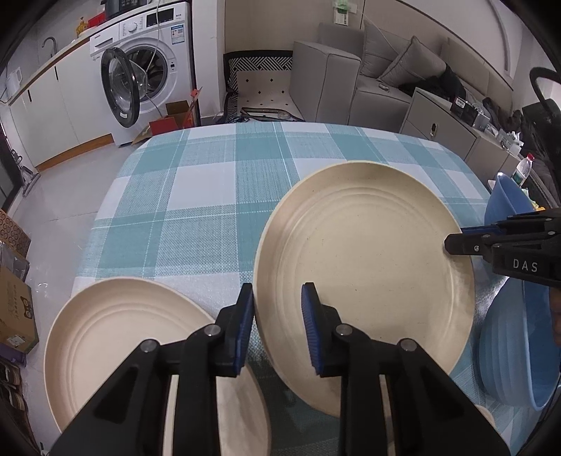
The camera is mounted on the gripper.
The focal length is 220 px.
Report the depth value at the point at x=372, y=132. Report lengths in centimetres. 34
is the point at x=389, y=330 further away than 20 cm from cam No.
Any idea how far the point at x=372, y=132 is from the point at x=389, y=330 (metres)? 0.35
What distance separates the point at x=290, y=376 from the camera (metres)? 0.11
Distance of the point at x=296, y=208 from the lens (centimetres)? 16
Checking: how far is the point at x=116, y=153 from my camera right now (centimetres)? 102
